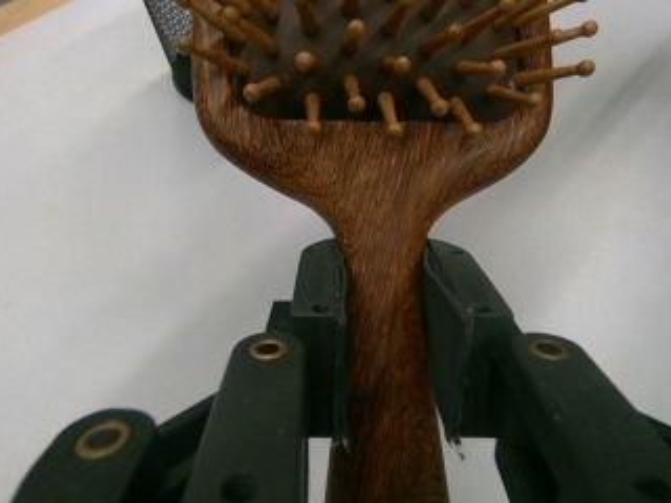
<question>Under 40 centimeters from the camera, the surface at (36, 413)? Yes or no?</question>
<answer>yes</answer>
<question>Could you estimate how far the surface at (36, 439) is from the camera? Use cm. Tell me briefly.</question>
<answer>The camera is 17.1 centimeters from the surface at (36, 439).</answer>
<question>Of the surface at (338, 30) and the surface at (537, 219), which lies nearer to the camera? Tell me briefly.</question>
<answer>Going with the surface at (338, 30).</answer>
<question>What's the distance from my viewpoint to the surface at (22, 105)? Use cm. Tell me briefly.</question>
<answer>That's 28.4 centimeters.</answer>
